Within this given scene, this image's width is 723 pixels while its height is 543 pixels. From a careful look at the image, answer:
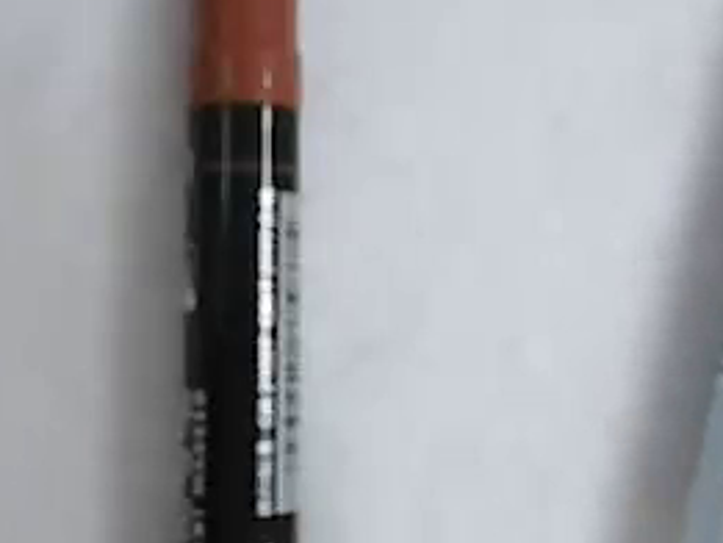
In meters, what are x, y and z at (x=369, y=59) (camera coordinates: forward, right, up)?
(0.135, 0.001, 0.022)

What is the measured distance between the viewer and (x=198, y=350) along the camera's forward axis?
13.4 cm

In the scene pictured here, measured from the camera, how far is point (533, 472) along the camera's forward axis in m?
0.142

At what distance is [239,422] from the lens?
0.132 metres

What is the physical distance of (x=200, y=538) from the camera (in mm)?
126

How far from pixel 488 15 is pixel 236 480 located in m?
0.055

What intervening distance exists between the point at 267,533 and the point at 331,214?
3.5 cm

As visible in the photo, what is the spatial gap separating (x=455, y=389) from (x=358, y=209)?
0.023 m

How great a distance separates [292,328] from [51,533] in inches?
1.42

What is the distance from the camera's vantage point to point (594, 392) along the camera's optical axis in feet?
0.468

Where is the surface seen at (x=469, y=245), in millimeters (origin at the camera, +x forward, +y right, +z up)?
(139, 12, 3)

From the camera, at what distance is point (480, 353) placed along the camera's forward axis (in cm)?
14.0

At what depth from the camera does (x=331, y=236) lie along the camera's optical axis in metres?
0.138

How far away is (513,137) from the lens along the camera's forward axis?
13.8 centimetres

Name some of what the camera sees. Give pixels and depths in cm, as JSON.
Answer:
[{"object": "brown-capped black marker", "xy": [242, 308], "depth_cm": 13.2}]
